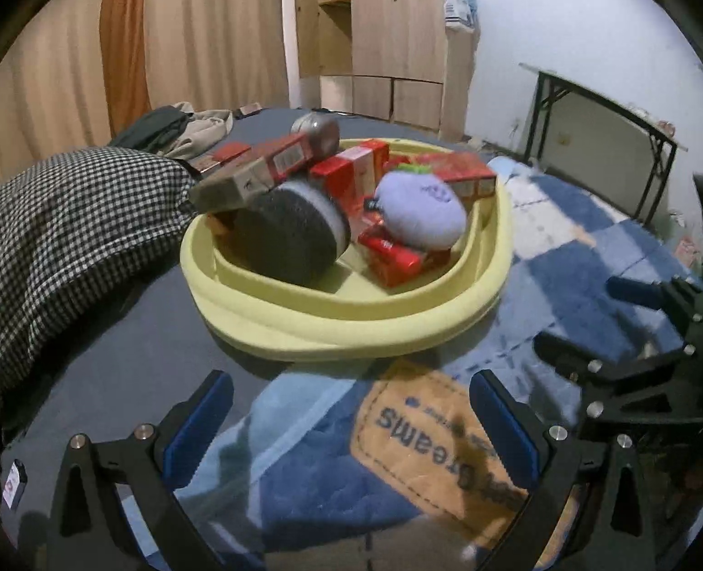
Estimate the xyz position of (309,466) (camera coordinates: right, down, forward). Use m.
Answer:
(-0.020, 0.088, 0.116)

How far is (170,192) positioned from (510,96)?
2.105m

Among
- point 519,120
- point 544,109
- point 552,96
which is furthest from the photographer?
point 519,120

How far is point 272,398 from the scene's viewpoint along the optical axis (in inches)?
5.48

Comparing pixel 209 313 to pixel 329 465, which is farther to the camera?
pixel 209 313

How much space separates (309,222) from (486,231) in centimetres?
14.1

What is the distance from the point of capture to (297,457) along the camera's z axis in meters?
0.119

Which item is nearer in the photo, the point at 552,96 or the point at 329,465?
the point at 329,465

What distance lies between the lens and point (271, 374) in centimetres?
16.0

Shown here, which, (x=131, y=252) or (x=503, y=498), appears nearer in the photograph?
(x=503, y=498)

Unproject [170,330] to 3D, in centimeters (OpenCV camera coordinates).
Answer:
(-13.7, 3.3, 17.9)

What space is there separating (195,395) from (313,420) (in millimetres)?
68

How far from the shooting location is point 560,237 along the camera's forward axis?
21.5 cm

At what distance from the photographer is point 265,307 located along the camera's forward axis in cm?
15.0

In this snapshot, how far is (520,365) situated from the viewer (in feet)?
0.478

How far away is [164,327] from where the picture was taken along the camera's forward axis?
0.595 ft

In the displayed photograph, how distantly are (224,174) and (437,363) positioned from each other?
0.580 ft

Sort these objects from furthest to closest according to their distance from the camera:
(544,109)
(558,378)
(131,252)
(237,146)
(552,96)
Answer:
(544,109), (552,96), (237,146), (131,252), (558,378)

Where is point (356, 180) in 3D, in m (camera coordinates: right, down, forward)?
(0.005, -0.094, 0.240)

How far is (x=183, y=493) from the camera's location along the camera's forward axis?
0.099m

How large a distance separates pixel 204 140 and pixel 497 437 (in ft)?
1.859

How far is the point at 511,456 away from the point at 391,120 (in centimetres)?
206.8

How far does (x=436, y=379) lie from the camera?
147 mm
